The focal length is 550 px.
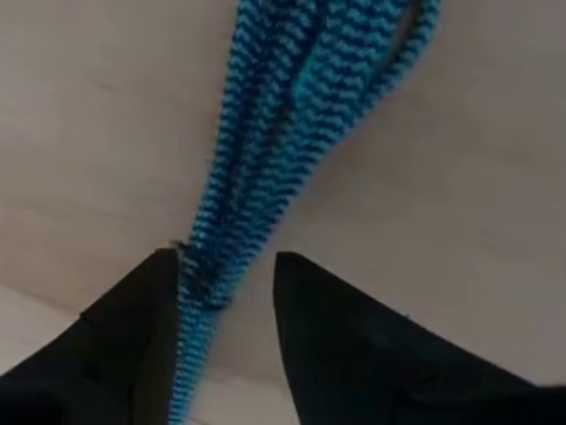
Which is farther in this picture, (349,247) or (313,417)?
(349,247)

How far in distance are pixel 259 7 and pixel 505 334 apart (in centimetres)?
8.5

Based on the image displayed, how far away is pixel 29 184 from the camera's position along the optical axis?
0.409ft

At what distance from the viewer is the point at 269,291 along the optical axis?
129 millimetres

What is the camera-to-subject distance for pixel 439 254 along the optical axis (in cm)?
12.1

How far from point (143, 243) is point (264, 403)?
0.05 metres

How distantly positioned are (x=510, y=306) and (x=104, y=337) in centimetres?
8.9

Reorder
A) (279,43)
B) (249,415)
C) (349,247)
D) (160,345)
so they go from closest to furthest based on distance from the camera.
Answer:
1. (160,345)
2. (279,43)
3. (349,247)
4. (249,415)

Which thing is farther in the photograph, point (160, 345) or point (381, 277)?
point (381, 277)

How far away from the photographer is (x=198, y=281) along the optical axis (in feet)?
0.40

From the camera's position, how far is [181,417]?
0.15 m

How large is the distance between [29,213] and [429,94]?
94 millimetres

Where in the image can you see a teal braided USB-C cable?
(320, 60)

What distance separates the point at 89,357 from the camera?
6.1 centimetres

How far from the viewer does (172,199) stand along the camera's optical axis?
0.401 ft

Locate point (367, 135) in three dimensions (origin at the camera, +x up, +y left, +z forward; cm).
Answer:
(1.5, -1.6, 11.2)

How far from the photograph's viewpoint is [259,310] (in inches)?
5.19

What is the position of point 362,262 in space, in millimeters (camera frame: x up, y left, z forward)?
(-11, -16, 124)
